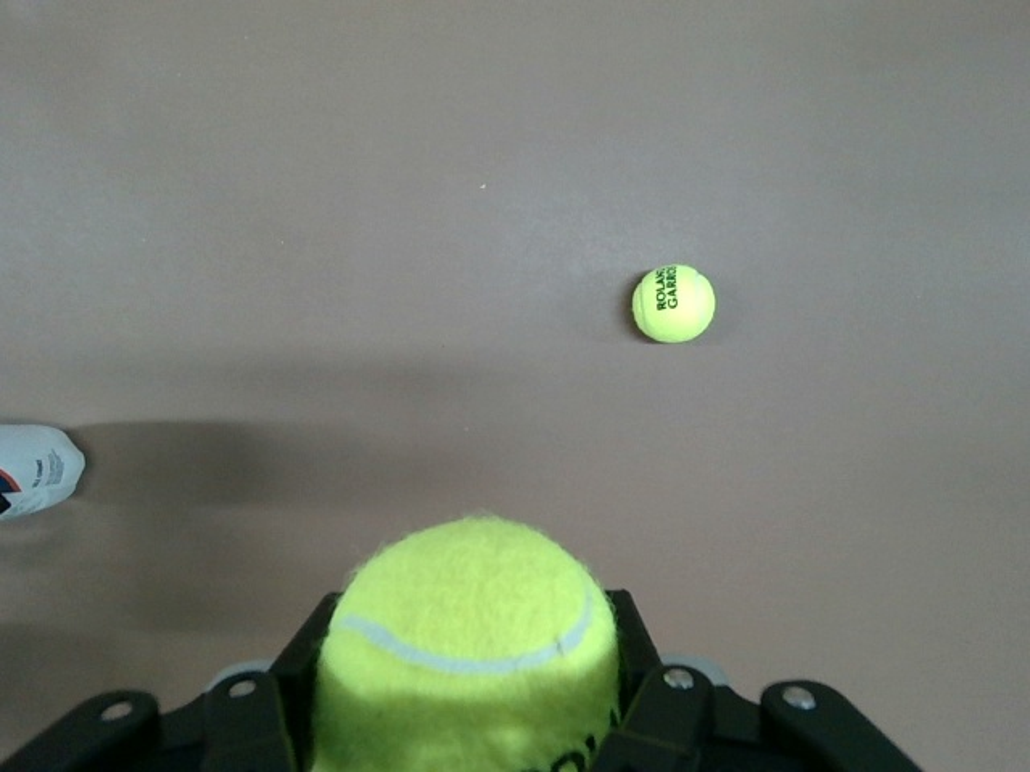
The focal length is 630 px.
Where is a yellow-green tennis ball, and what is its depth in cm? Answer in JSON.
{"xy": [470, 655], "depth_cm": 10.8}
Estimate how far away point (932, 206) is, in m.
0.564
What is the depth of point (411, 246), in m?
0.554
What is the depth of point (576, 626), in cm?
11.6
